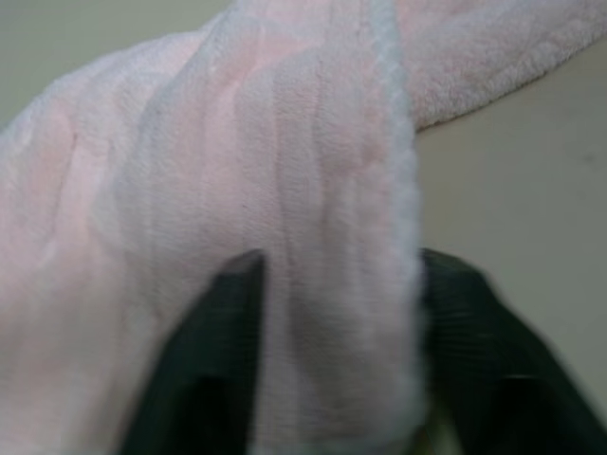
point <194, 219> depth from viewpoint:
104 millimeters
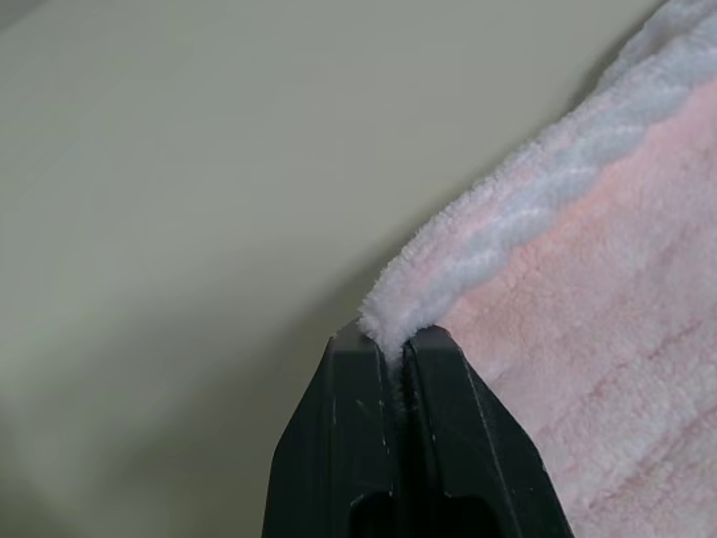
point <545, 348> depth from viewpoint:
101 millimeters
